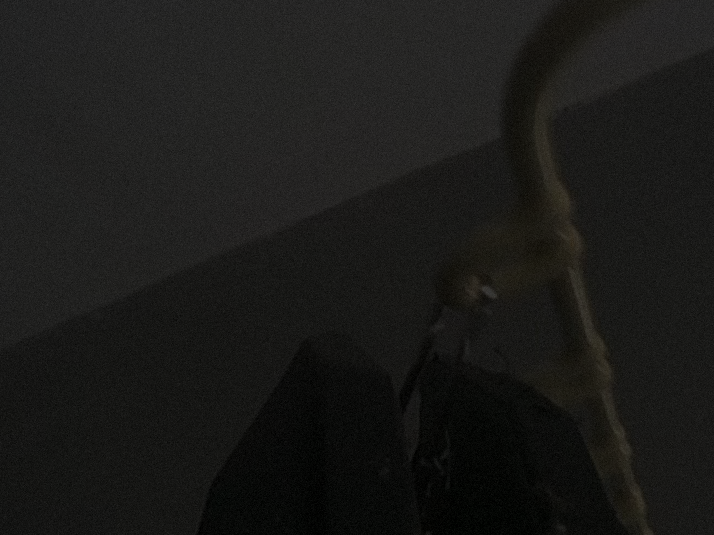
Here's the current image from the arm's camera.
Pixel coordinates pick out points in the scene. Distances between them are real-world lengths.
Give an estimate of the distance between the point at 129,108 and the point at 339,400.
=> 62.2 centimeters
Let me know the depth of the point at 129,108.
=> 65.9 centimeters
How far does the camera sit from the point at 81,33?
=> 59.9 centimeters
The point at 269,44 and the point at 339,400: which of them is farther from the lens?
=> The point at 269,44
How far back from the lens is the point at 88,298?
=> 80.4 centimeters
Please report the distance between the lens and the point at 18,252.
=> 74.7 centimeters
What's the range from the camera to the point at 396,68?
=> 69.4 centimeters
